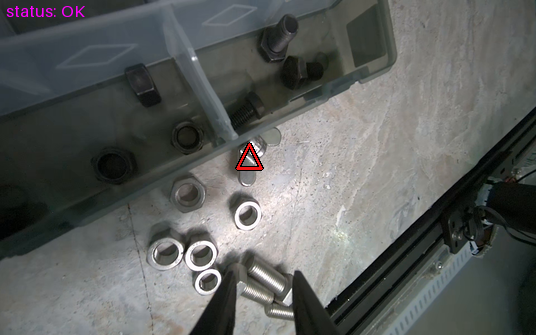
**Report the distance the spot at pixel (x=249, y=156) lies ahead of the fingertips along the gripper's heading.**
8 cm

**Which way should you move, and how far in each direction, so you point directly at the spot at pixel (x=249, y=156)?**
Left 1 cm, up 3 cm

